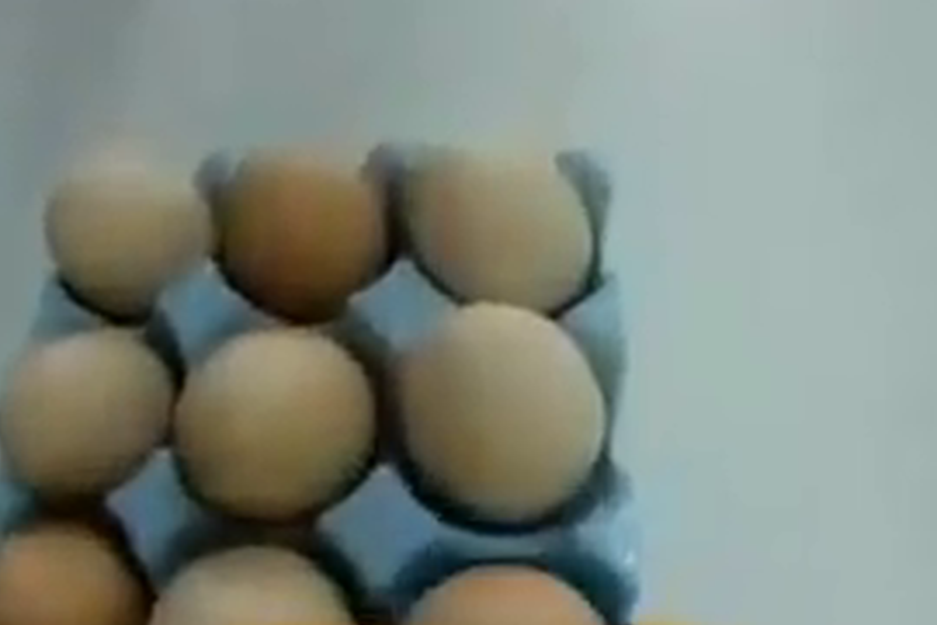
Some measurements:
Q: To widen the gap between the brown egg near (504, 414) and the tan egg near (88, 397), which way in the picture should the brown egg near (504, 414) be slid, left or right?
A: Right.
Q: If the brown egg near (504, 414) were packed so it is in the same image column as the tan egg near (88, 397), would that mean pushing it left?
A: Yes.
